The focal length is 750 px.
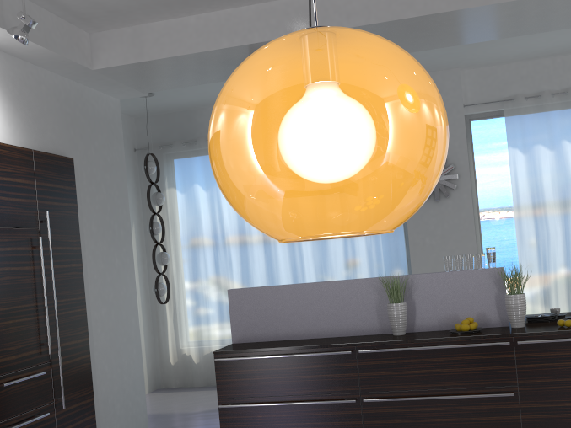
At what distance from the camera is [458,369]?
17.1ft

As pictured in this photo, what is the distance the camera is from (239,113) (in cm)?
101

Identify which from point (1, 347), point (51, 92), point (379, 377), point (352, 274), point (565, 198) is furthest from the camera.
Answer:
point (352, 274)

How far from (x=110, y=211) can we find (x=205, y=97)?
8.25 ft

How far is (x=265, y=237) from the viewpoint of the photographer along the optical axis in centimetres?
912

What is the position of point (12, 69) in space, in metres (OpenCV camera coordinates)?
(-2.03, -1.07, 5.60)

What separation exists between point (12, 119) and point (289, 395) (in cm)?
289

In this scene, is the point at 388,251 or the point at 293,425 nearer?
the point at 293,425

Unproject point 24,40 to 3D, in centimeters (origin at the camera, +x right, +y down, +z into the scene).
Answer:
(-163, -108, 472)

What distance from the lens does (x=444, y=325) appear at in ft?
18.8

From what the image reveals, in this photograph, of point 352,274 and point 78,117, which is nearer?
point 78,117

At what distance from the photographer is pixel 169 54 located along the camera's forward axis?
6047 mm

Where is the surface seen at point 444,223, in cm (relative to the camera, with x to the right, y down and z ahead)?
(181, 11, 856)

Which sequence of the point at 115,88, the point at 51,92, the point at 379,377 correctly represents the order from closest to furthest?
the point at 379,377 < the point at 51,92 < the point at 115,88

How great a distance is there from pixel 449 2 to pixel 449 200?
11.1ft

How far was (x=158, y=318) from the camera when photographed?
947 centimetres

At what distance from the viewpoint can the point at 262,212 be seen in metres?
1.04

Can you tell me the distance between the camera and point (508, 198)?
867 centimetres

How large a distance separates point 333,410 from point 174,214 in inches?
183

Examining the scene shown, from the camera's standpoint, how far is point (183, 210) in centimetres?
937

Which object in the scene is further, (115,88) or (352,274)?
(352,274)

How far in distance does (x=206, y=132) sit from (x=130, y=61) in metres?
3.35

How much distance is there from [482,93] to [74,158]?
475 centimetres
